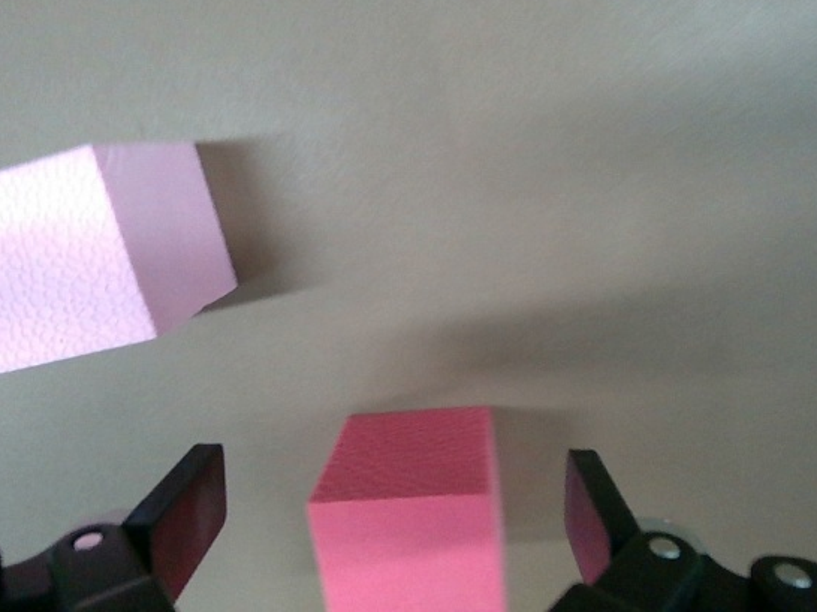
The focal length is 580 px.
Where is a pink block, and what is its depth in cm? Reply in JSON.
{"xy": [87, 249], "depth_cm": 16.9}
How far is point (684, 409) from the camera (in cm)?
22.7
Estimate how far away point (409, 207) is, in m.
0.22
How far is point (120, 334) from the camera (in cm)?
17.3
